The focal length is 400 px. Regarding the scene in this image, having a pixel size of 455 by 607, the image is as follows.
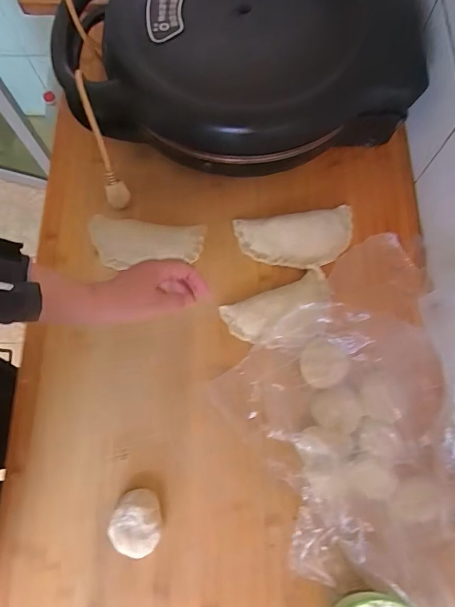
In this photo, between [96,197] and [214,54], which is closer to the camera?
[214,54]

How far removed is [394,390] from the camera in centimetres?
49.6

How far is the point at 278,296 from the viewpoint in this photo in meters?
0.529

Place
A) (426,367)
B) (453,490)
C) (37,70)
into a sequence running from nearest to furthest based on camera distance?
1. (453,490)
2. (426,367)
3. (37,70)

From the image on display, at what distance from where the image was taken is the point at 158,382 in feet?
1.706

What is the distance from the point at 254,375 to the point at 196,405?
0.084 meters

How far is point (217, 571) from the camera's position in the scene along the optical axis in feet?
1.504

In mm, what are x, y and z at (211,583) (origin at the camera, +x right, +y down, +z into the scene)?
(-18, 320, 454)

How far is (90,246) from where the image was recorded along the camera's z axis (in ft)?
1.875

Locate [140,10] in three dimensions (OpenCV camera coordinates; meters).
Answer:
(-0.124, -0.417, 0.566)

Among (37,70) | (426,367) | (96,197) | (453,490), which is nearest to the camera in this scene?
(453,490)

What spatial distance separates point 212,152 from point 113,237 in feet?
0.608

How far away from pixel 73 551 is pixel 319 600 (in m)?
0.284

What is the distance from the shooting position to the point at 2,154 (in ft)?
4.549

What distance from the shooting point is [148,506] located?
0.468 metres

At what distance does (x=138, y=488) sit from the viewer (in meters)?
0.484

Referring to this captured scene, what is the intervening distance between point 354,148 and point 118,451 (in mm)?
564

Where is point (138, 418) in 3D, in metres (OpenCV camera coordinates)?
(-0.113, 0.147, 0.509)

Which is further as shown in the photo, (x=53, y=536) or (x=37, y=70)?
(x=37, y=70)

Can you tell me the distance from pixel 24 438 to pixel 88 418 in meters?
0.086

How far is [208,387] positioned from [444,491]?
11.79 inches

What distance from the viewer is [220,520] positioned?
0.475 meters

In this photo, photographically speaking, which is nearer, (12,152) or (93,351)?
(93,351)
